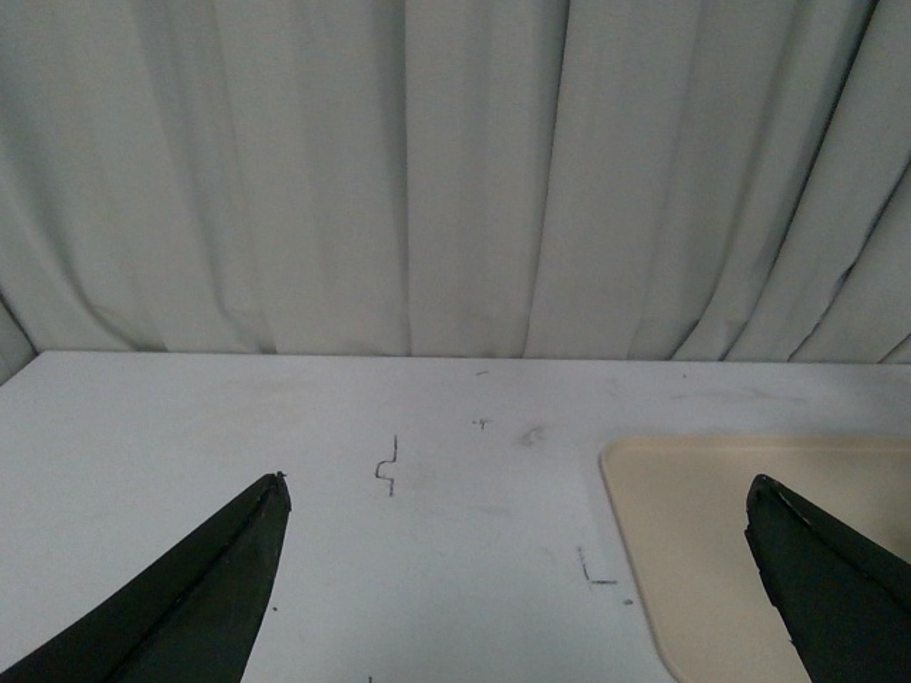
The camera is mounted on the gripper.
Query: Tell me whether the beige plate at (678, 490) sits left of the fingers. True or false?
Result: False
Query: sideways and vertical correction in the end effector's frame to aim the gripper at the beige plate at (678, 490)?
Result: Right by 6.7 in, then down by 10.0 in
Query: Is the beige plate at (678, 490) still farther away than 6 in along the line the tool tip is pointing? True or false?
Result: True
